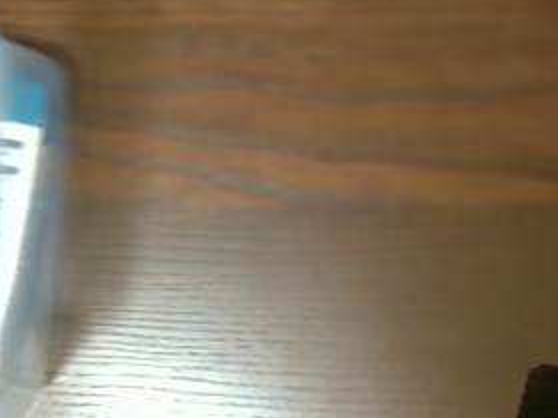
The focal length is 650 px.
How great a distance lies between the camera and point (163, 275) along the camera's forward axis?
293mm

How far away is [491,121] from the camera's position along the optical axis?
0.915 feet

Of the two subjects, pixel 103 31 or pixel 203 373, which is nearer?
pixel 103 31

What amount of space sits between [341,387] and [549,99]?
15.1 centimetres

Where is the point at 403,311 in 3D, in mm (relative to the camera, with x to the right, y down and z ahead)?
(53, 44, 292)

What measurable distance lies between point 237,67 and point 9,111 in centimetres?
9.8

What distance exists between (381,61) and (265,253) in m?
0.096

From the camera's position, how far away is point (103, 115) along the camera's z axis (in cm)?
28.2

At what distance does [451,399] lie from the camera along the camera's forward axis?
0.298 metres

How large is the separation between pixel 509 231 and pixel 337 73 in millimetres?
98

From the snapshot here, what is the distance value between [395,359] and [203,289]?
0.295 ft

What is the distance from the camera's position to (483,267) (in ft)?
0.946

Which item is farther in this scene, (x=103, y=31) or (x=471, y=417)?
(x=471, y=417)

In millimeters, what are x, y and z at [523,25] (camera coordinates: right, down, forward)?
(98, -75, 273)

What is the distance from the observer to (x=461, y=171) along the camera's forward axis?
0.282m

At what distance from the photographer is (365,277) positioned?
0.953ft

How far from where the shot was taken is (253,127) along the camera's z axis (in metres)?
0.281

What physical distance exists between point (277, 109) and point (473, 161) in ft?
0.278

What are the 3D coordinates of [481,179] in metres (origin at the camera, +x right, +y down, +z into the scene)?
(0.083, -0.013, 0.283)

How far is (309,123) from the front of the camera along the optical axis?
28.1cm

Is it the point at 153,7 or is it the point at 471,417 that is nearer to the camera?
the point at 153,7
